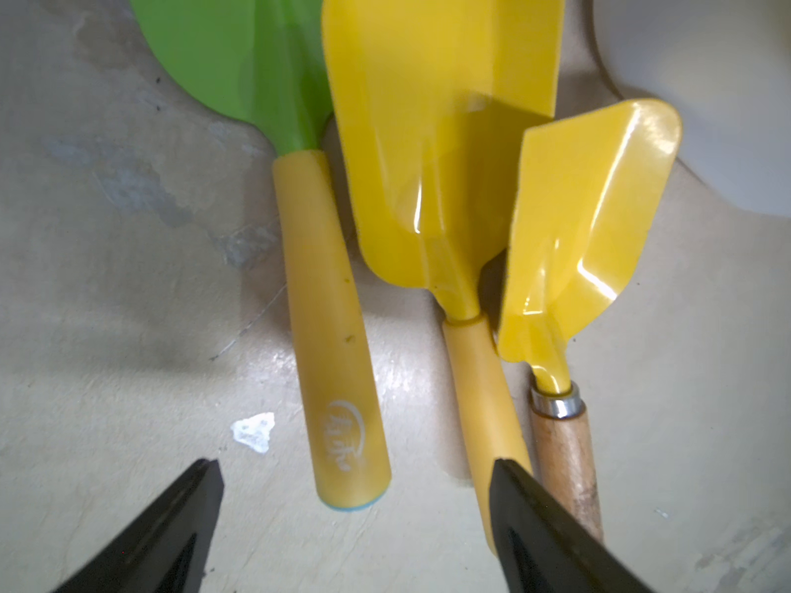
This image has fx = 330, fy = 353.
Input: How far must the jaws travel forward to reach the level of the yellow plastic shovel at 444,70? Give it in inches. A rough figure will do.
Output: 2
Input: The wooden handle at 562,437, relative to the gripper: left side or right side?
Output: right
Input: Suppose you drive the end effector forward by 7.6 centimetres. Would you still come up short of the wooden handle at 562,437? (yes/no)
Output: No.
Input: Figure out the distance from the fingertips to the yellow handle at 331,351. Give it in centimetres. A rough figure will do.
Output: 3
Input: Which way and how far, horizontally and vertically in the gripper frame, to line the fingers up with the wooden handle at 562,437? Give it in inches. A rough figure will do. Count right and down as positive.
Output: (3, 1)
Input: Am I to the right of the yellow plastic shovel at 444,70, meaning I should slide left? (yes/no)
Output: No.
